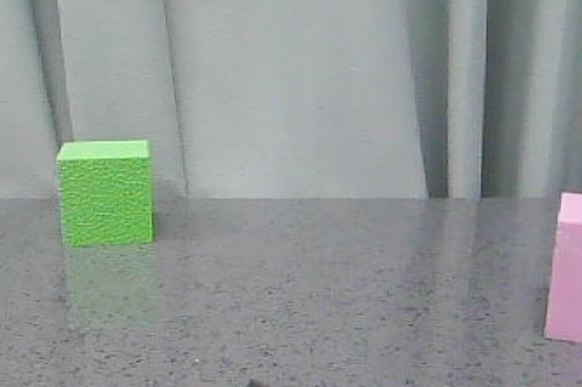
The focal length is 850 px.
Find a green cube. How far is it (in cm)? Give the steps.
Position in the image: (101, 173)
Edge pixels: (62, 194), (153, 190)
Apparent span = √((153 − 62)² + (194 − 190)²) = 91 px
Actual span ≈ 6.0 cm
Distance = focal length × actual span / apparent span = 850 × 6.0 / 91 = 56.0 cm
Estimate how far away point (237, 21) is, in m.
0.68
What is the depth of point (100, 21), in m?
0.65
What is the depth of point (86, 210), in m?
0.57
